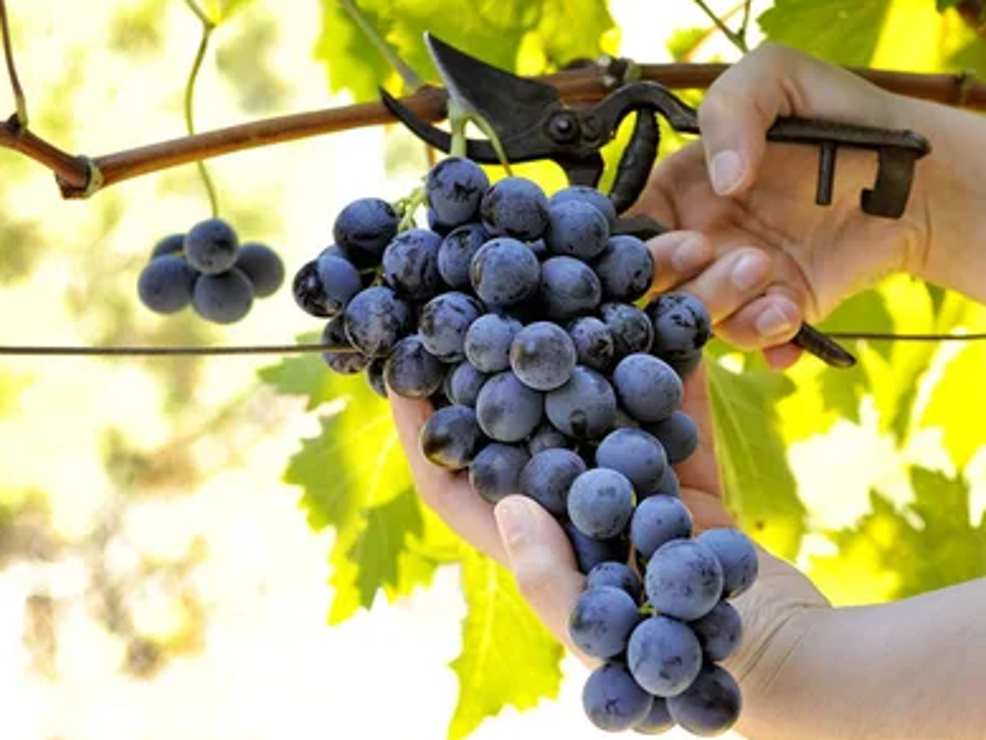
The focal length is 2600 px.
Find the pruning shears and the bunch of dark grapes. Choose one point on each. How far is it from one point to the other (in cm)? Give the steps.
Pruning shears: pixel (589, 130), depth ≈ 96.4 cm
Bunch of dark grapes: pixel (556, 411), depth ≈ 81.4 cm
Difference across the image ≈ 10.3 cm
Depth difference = 96.4 - 81.4 = 15.0 cm
Distance = sqrt(difference across the image^2 + depth difference^2) = sqrt(10.3^2 + 15.0^2) = 18.2 cm
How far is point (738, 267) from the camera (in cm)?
98.6
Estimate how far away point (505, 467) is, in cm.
83.0
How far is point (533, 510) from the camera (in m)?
0.806
